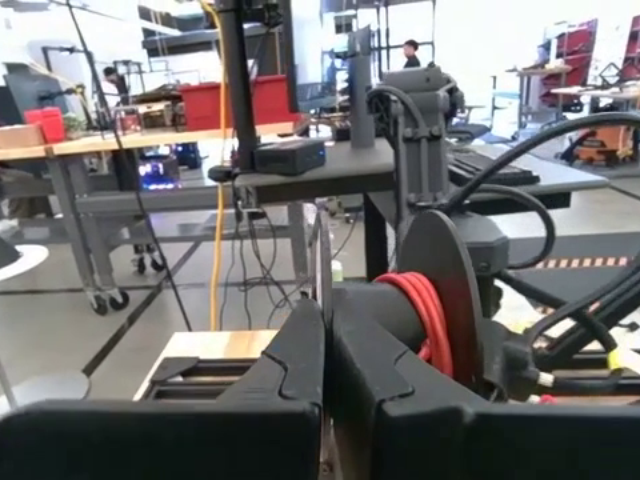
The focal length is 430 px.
Looking at the surface at (46, 152) and the surface at (620, 208), what sits nearer the lens is the surface at (46, 152).
The surface at (556, 174) and the surface at (130, 343) sit about 1.97 meters from each other.
The distance between the lens and the surface at (130, 343) is 2.10 meters.
